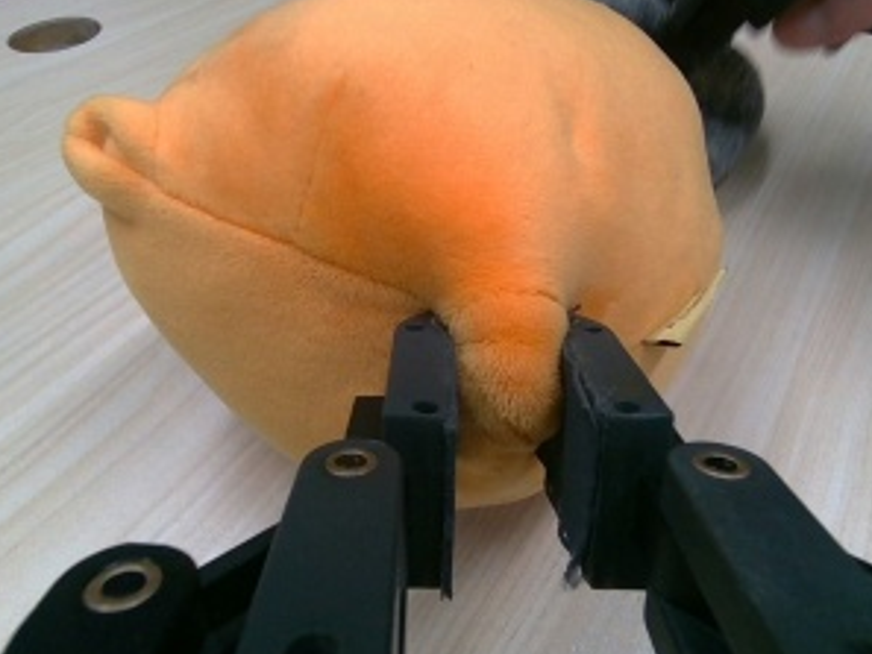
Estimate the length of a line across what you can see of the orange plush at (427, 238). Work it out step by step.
Actual size ≈ 10.8 cm
Opposite edges: (185, 359), (695, 105)
Size in pixels = √((695 - 185)² + (359 - 105)²) = 570 px
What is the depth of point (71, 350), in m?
0.197
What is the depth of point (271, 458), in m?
0.171
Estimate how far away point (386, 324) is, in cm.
9.8
